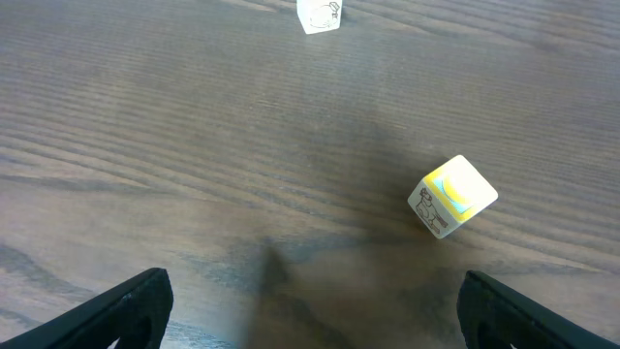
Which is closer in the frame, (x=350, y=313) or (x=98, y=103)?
(x=350, y=313)

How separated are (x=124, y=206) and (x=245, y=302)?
0.316 ft

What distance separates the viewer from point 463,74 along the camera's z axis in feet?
0.800

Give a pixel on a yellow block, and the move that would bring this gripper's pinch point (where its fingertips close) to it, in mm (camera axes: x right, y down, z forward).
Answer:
(450,197), offset (73, -22, 67)

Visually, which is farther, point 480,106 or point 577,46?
point 577,46

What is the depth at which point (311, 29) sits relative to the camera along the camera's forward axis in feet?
0.849

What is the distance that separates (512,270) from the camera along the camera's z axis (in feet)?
0.580

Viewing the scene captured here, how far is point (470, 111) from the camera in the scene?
8.95 inches

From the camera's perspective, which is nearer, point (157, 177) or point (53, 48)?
point (157, 177)

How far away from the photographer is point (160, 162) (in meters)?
0.205

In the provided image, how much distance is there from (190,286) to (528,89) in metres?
0.272

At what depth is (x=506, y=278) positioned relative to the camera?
6.88 inches

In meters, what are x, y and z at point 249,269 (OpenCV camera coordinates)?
(-0.035, 0.052, 0.176)

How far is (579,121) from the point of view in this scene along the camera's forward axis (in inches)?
8.85

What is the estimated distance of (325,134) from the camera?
0.217 m

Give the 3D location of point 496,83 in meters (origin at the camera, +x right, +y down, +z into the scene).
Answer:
(0.142, -0.070, 0.240)

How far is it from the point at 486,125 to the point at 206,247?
0.670 ft

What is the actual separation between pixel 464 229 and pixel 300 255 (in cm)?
9.9
